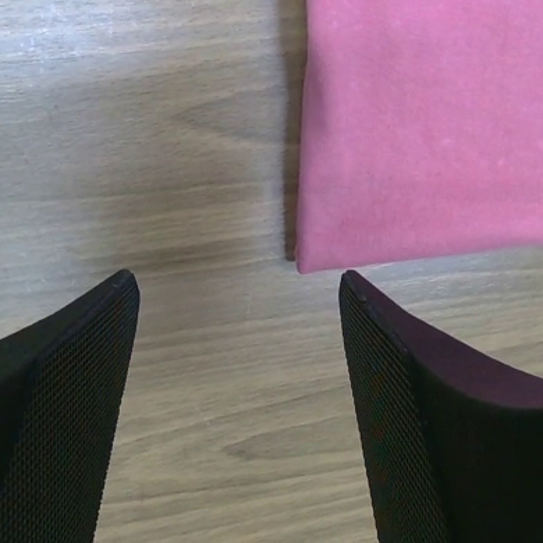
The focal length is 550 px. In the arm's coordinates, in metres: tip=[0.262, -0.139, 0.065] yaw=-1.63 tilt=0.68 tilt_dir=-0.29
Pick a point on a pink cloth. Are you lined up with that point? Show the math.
Pink cloth: at (503, 84)
Where the gripper would land if it went straight down: (214, 236)
Error right in the picture ≈ 0.106 m
Error up in the picture ≈ 0.055 m
Picture right, in the arm's axes = (cos(yaw), sin(yaw)) = (cos(-1.63), sin(-1.63)) = (-0.059, -0.998)
Picture up, in the arm's axes = (-sin(yaw), cos(yaw)) = (0.998, -0.059)
Move = error right × picture right + error up × picture up = 0.106 × (-0.059, -0.998) + 0.055 × (0.998, -0.059) = (0.049, -0.109) m
Target = tip + move = (0.262, -0.139) + (0.049, -0.109) = (0.311, -0.248) m
Length of the move = √(0.049² + (-0.109)²) = 0.120 m
Lined up (within 0.02 m)? 0.120 ≥ 0.02, so no
